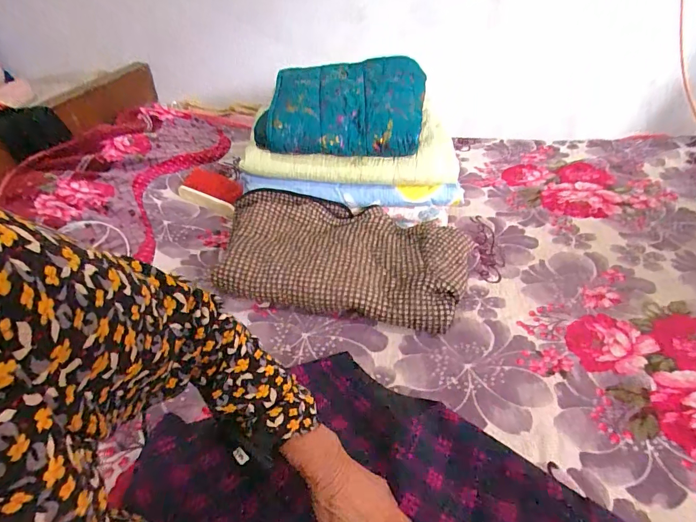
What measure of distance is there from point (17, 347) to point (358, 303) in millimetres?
541

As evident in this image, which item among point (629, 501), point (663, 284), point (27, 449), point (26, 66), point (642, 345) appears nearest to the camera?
point (27, 449)

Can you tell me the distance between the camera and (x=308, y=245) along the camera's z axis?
0.774 metres

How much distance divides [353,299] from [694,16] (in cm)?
118.7

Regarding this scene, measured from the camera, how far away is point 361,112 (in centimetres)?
84.7

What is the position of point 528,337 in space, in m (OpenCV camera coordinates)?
(0.315, 0.134, 0.698)

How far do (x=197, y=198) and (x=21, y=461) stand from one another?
0.891 meters

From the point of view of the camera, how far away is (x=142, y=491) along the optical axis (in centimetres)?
45.4

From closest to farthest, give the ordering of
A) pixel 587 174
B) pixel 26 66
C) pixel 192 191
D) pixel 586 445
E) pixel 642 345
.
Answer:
pixel 586 445, pixel 642 345, pixel 192 191, pixel 587 174, pixel 26 66

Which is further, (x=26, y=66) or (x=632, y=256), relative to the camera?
(x=26, y=66)

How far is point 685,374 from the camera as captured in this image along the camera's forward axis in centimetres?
63.0

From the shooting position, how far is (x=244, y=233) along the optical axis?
2.660 ft

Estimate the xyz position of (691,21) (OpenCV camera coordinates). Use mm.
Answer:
(902, -629, 1052)

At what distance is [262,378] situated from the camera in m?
0.379

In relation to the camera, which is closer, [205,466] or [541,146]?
[205,466]

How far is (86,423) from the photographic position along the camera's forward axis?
224 mm

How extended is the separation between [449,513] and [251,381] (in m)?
0.290

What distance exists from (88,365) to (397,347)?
522 mm

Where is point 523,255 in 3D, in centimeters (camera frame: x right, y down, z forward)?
(38.4, -1.3, 87.6)

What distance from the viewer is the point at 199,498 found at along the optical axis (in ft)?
1.532

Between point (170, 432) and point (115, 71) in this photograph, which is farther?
point (115, 71)

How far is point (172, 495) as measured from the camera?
46.0cm

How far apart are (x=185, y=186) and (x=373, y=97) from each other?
0.516 meters
